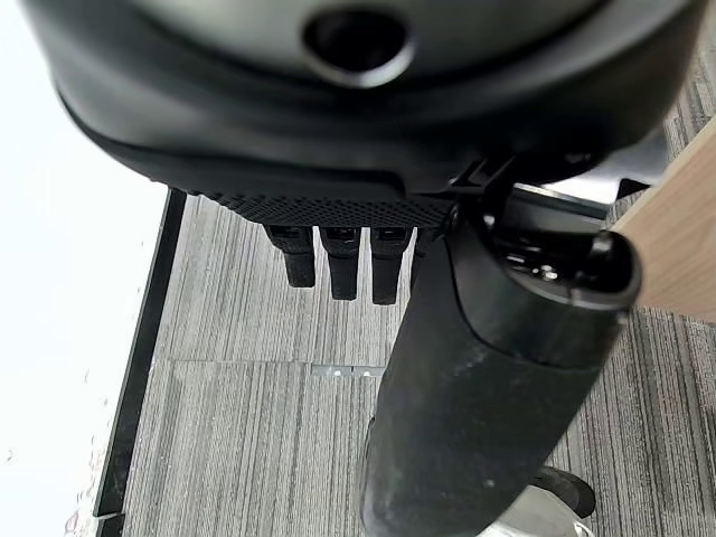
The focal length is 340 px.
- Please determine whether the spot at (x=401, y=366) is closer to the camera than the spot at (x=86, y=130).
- no
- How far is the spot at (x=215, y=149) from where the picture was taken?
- 5.4 cm
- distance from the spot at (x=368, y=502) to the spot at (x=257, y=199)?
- 8.6 cm
